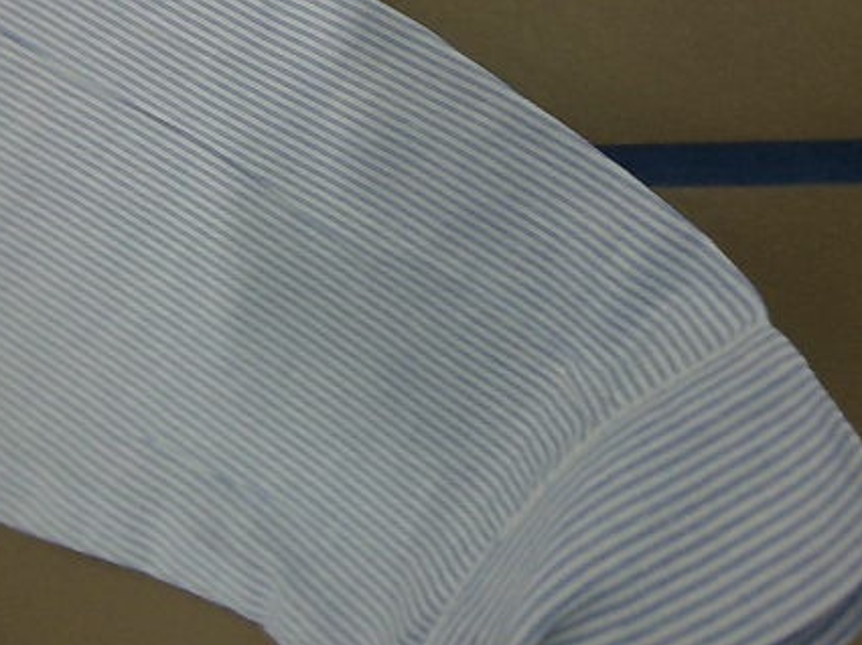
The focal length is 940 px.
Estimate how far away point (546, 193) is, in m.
0.21
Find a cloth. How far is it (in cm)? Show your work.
Position in the image: (185, 270)
Edge pixels: (121, 562), (416, 25)
Span in the image = sqrt((416 - 121)**2 + (562 - 25)**2) = 613 px
Physical span ~ 14.4 cm
Depth = focal length * physical span / span in the image = 940 * 14.4 / 613 = 22.1 cm
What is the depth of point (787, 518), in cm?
15.8
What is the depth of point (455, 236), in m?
0.21
